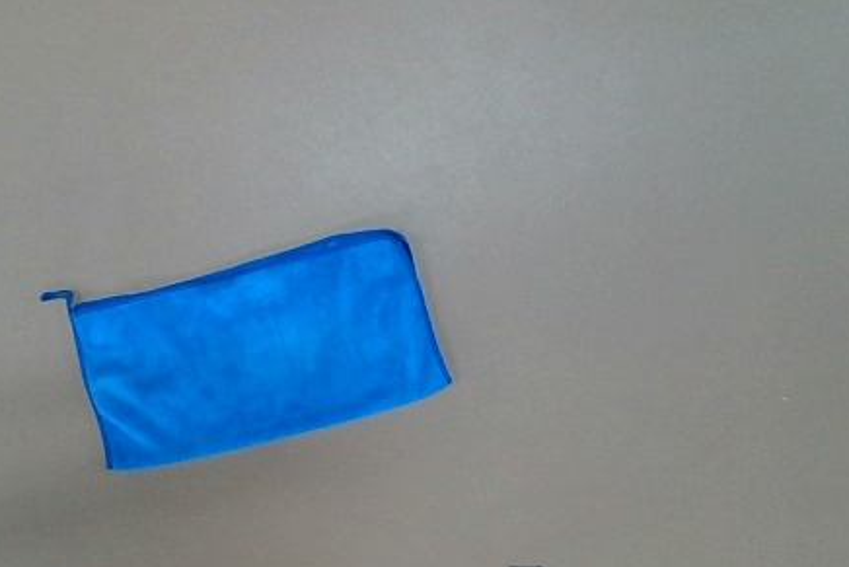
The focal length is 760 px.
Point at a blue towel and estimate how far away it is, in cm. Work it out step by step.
Position in the image: (312, 336)
Endpoints: (83, 382), (427, 315)
Apparent size = √((427 − 83)² + (382 − 315)²) = 350 px
True size ≈ 29.5 cm
Depth = focal length × true size ÷ apparent size = 760 × 29.5 ÷ 350 = 64.1 cm
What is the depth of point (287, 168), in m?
0.622
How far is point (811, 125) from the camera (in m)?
0.622
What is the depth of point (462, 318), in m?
0.636
